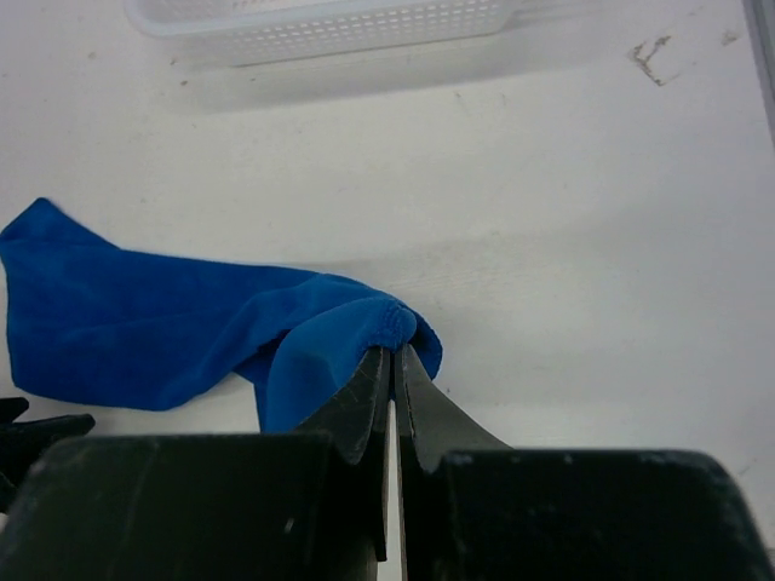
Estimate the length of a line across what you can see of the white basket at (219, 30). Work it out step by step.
True span ≈ 30.0 cm
Edges: (142, 32), (494, 32)
Span in the image = 494 - 142 = 352 px
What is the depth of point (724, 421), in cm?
38.8
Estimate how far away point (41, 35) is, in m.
0.493
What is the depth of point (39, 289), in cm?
45.5
